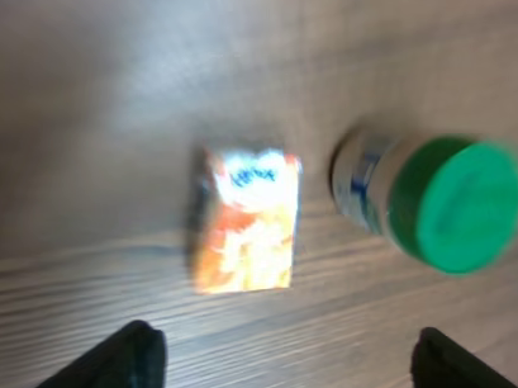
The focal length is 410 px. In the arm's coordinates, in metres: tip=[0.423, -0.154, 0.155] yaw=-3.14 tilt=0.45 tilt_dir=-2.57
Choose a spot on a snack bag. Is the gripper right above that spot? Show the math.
Snack bag: pixel (242, 260)
Spot straight below the gripper: (182, 204)
Gap right in the image ≈ 0.027 m
Gap up in the image ≈ -0.027 m
Image right, in the arm's axes = (cos(yaw), sin(yaw)) = (cos(-3.14), sin(-3.14)) = (-1.000, -0.002)
Image up, in the arm's axes = (-sin(yaw), cos(yaw)) = (0.002, -1.000)
Move = gap right * image right + gap up * image up = 0.027 * (-1.000, -0.002) + (-0.027) * (0.002, -1.000) = (-0.027, 0.027) m
Target = tip + move = (0.423, -0.154) + (-0.027, 0.027) = (0.396, -0.127) m
Length of the move = sqrt((-0.027)^2 + 0.027^2) = 0.038 m
Lined up (within 0.02 m)? 0.038 >= 0.02, so no
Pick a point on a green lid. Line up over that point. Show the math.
Green lid: pixel (456, 192)
Spot straight below the gripper: (182, 204)
Gap right in the image ≈ 0.116 m
Gap up in the image ≈ 0.016 m
Image right, in the arm's axes = (cos(yaw), sin(yaw)) = (cos(-3.14), sin(-3.14)) = (-1.000, -0.002)
Image up, in the arm's axes = (-sin(yaw), cos(yaw)) = (0.002, -1.000)
Move = gap right * image right + gap up * image up = 0.116 * (-1.000, -0.002) + 0.016 * (0.002, -1.000) = (-0.116, -0.016) m
Target = tip + move = (0.423, -0.154) + (-0.116, -0.016) = (0.307, -0.170) m
Length of the move = sqrt((-0.116)^2 + (-0.016)^2) = 0.117 m
Lined up before the move (within 0.02 m)? 0.117 >= 0.02, so no
